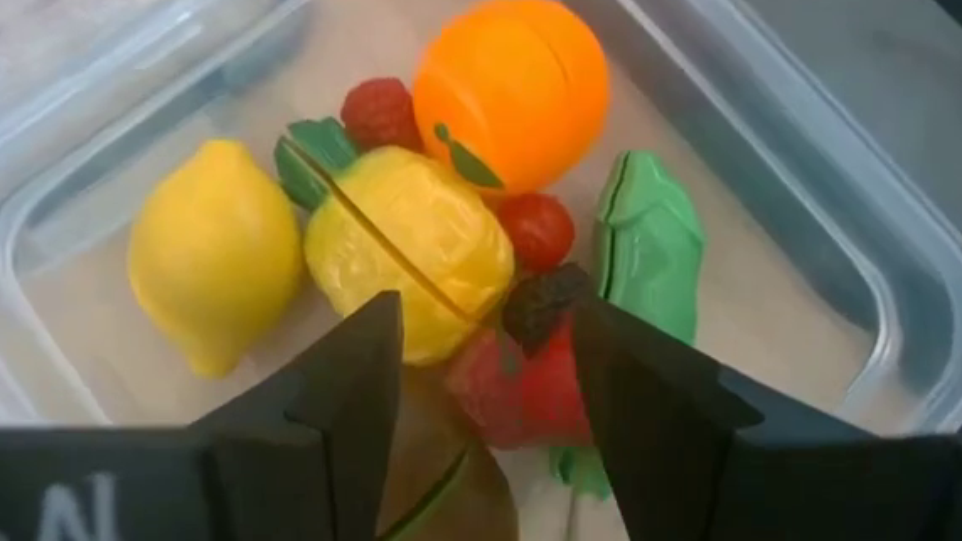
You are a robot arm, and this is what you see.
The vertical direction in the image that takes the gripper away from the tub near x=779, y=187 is down.
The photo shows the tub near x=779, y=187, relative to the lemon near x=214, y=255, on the right.
